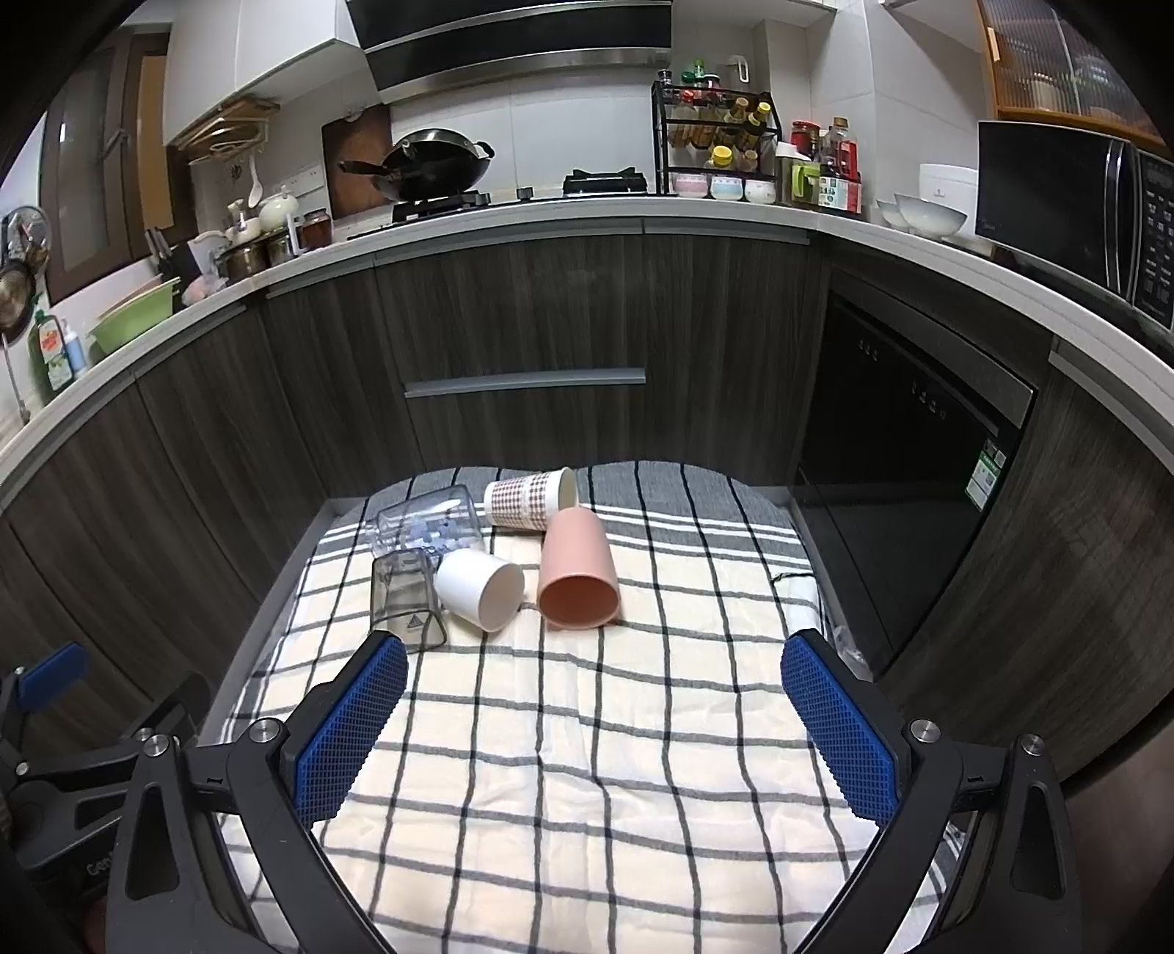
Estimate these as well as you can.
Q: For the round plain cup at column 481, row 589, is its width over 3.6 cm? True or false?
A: True.
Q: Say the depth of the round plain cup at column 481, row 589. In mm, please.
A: 381 mm.
